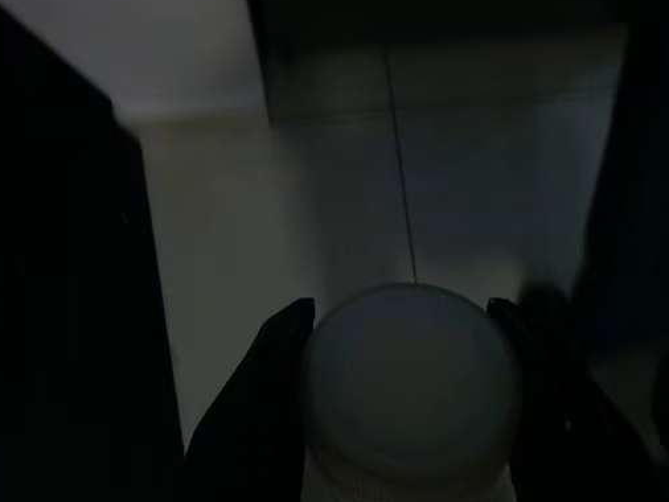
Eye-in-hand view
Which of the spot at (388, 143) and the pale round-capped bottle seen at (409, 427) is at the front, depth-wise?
pale round-capped bottle seen at (409, 427)

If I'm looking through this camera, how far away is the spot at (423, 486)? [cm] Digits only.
7.5

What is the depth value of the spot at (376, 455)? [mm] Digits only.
77

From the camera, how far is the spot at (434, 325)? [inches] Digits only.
3.5

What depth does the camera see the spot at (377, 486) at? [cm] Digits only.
7.7

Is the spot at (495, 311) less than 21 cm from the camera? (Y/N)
Y

